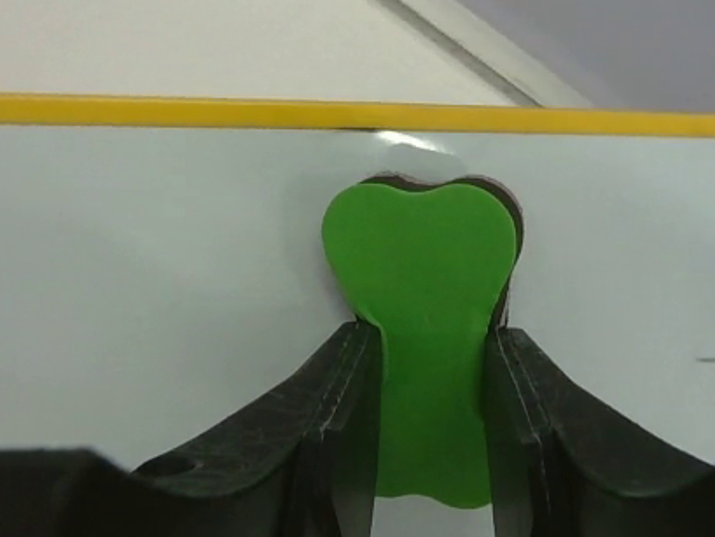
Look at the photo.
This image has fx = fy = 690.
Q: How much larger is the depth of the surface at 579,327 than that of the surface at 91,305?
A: Around 2.4 centimetres deeper.
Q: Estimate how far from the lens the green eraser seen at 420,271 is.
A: Its depth is about 13.5 centimetres.
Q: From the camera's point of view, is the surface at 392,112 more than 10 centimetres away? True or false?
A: True
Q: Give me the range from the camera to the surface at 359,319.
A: The surface at 359,319 sits about 14.0 centimetres away.
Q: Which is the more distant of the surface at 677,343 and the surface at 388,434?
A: The surface at 677,343 is the farther one.
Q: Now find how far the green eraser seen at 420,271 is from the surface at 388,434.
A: Estimated: 3.5 centimetres.
